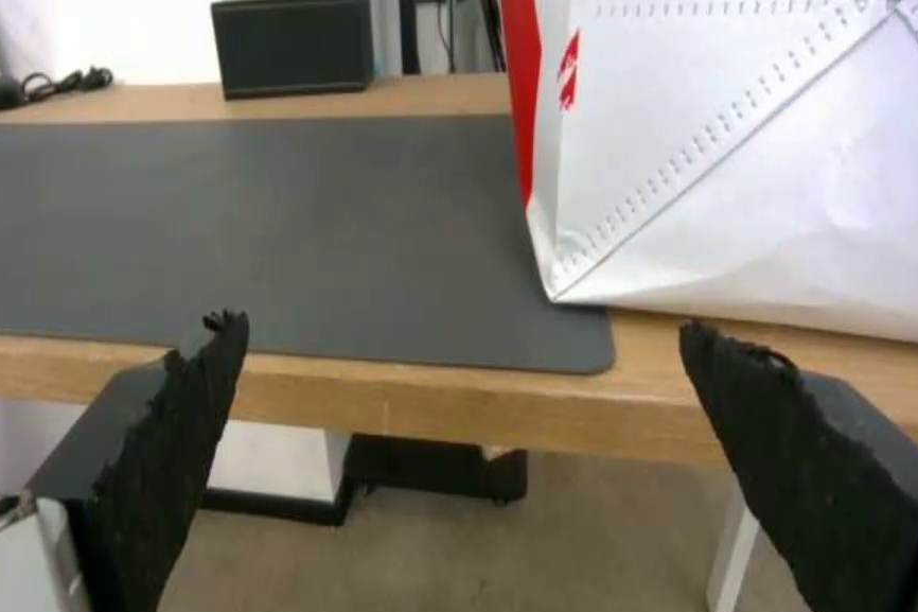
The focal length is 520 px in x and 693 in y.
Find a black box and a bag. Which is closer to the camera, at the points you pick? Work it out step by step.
Black box: pixel (303, 42), depth ≈ 69.8 cm
Bag: pixel (721, 106), depth ≈ 19.1 cm
Comparison: 19.1 < 69.8
Closer to the camera: bag
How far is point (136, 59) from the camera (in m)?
0.899
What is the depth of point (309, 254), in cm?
31.0
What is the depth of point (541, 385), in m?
0.209
